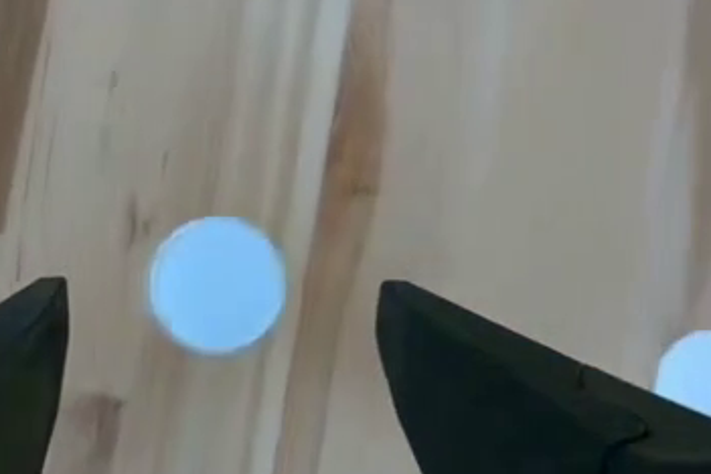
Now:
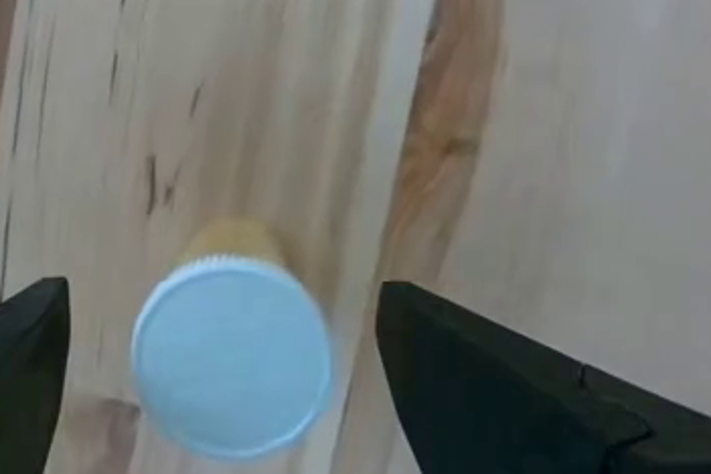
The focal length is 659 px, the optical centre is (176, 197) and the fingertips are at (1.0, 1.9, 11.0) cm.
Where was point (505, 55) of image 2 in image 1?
[392, 123]
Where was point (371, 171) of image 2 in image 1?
[298, 209]
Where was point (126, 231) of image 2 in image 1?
[113, 258]
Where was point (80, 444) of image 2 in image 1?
[74, 438]
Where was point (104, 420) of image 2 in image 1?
[94, 414]
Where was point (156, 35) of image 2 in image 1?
[137, 113]
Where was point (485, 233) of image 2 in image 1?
[385, 255]
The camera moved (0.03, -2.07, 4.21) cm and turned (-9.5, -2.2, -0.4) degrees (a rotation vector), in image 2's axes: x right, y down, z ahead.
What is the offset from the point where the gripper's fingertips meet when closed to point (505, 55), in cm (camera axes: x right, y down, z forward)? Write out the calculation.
In image 1: (392, 123)
Lens distortion: small
Corrected for the turn = (392, 123) rotated by (9.5, 2.2, 0.4) degrees = (429, 9)
Shift in x = 429 - 505 = -76 px
Pixels from centre = 429 - 176 = 253 px
Depth = (focal length × move right - pixels from centre × move ahead) / shift = (659 × 0.03 - 253 × 4.21) / (-76) = (19.77 - 1065.13) / (-76) = -1045.36 / (-76) = 13.8 cm
Right of the camera = (x - centre x) × depth / focal length = (505 - 176) × 13.8 / 659 = 6.9 cm
Down from the camera = (y - centre y) × depth / focal length = (55 - 197) × 13.8 / 659 = -3.0 cm
Offset = (right, down, depth) - fingertips = (6.9, -3.0, 13.8) - (1.0, 1.9, 11.0) = (5.9, -4.9, 2.8) cm
Between the fingers? no
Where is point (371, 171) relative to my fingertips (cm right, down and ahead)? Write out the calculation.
In image 1: (298, 209)
Lens distortion: small
Corrected for the turn = (298, 209) rotated by (9.5, 2.2, 0.4) degrees = (326, 100)
Shift in y = 100 - 171 = -71 px
Pixels from centre = 100 - 197 = -97 px
Depth = (focal length × move down - pixels from centre × move ahead) / shift = (659 × (-2.07) - (-97) × 4.21) / (-71) = (-1364.13 - (-408.37)) / (-71) = -955.76 / (-71) = 13.5 cm
Right of the camera = (x - centre x) × depth / focal length = (371 - 176) × 13.5 / 659 = 4.0 cm
Down from the camera = (y - centre y) × depth / focal length = (171 - 197) × 13.5 / 659 = -0.5 cm
Offset = (right, down, depth) - fingertips = (4.0, -0.5, 13.5) - (1.0, 1.9, 11.0) = (3.0, -2.4, 2.5) cm
Between the fingers? no
